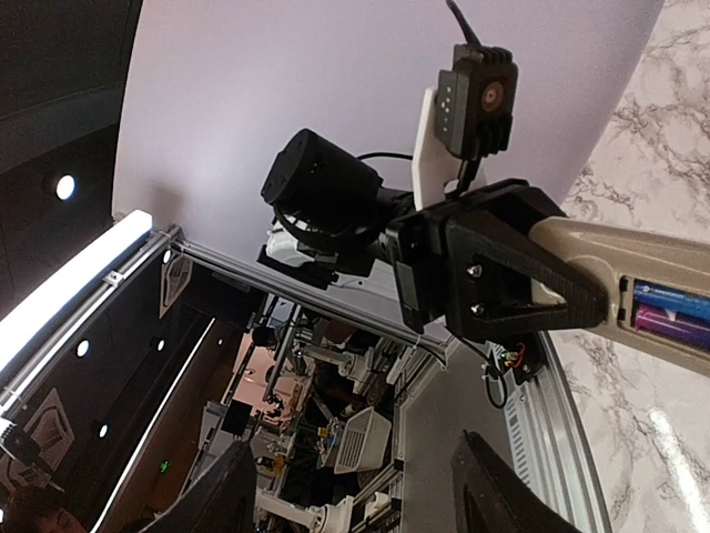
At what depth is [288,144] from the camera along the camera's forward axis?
252 millimetres

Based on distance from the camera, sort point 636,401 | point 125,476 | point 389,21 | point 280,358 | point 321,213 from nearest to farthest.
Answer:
point 321,213
point 636,401
point 389,21
point 280,358
point 125,476

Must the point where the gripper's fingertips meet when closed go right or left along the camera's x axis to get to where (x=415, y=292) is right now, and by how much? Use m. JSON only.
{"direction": "right", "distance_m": 0.033}

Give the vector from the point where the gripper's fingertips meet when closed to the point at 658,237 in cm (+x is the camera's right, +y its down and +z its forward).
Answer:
(11.2, -6.1, 1.4)

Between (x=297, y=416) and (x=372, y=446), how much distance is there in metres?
2.246

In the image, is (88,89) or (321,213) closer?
(321,213)

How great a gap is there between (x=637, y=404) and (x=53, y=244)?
11.132ft

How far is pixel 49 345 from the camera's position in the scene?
0.480m

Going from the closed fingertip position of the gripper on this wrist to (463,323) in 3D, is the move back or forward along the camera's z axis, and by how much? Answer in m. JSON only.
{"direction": "forward", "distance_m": 0.097}

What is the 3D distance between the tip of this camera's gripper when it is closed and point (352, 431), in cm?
154.7

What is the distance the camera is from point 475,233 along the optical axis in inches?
6.49

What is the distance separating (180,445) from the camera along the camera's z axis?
442.0 cm

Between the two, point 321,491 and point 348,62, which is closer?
point 348,62

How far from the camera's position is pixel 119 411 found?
3708 mm

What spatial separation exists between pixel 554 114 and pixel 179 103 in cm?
73.9

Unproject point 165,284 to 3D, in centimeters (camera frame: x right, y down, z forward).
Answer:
(-197.1, 22.8, 386.4)

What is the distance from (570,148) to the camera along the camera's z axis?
617mm

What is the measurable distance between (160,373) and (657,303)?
16.667ft

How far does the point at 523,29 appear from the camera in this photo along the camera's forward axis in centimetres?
54.2

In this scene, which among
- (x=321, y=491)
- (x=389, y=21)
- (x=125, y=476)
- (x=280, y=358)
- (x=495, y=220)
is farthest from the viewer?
(x=125, y=476)

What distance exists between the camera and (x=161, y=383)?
434.1cm

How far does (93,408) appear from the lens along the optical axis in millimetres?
3194

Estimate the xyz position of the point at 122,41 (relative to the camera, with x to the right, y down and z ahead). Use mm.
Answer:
(-1870, -1852, 2447)

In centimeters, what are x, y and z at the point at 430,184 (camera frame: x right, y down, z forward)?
(4.5, -4.2, 19.9)

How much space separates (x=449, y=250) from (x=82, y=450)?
4407 millimetres

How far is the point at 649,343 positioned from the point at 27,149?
275.6cm
